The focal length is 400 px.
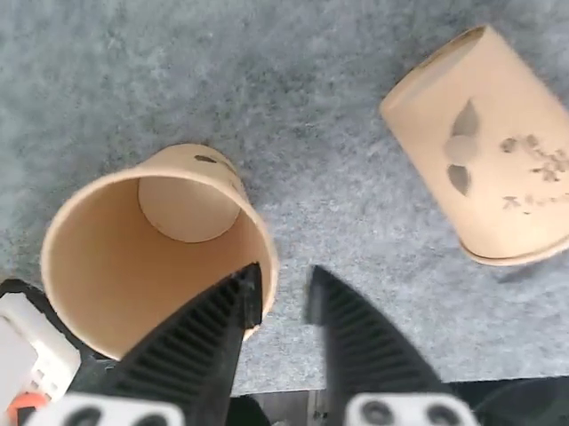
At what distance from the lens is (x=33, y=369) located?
0.214m

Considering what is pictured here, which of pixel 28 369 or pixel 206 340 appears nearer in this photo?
pixel 206 340

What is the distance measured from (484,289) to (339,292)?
17.9 cm

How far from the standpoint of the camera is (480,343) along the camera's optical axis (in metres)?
0.273

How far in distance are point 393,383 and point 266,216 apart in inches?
5.66

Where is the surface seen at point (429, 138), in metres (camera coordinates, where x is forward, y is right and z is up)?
(0.164, 0.055, 0.031)

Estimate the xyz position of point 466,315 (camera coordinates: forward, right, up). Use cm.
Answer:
(26.2, 11.2, -6.6)

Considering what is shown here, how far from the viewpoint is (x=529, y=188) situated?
6.23 inches

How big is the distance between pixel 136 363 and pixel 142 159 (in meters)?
0.134

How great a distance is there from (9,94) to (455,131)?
195 millimetres

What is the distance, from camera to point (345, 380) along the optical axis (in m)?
0.085

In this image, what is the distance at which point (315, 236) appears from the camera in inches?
8.92

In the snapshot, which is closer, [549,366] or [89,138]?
[89,138]

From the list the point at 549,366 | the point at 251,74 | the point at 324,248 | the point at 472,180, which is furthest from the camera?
the point at 549,366

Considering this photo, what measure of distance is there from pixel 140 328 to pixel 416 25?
181 millimetres

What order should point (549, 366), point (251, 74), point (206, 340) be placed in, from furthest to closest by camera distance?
point (549, 366)
point (251, 74)
point (206, 340)

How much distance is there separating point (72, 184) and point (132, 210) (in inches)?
1.33

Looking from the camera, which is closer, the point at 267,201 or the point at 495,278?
the point at 267,201

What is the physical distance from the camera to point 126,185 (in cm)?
18.9

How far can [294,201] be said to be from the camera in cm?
21.7

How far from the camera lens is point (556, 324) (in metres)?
0.274

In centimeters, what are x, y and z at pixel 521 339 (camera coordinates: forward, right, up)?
(27.6, 15.6, -8.6)

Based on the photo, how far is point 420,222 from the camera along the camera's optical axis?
0.759 feet
